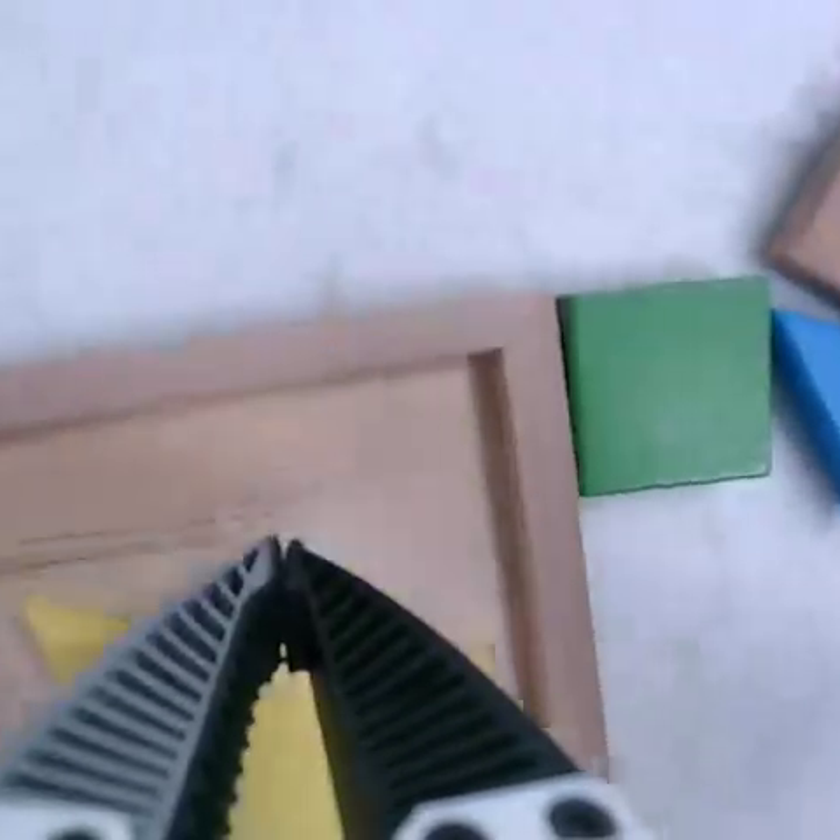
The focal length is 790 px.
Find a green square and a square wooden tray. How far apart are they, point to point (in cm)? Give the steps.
Green square: pixel (667, 363), depth ≈ 13.2 cm
Square wooden tray: pixel (391, 438), depth ≈ 13.2 cm
Gap across the image ≈ 4.7 cm
Depth gap = 13.2 - 13.2 = 0.0 cm
Total distance = √(gap across the image² + depth gap²) = √(4.7² + 0.0²) = 4.7 cm
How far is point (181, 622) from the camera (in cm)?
11.0
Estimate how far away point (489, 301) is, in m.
0.127
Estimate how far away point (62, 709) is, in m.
0.095
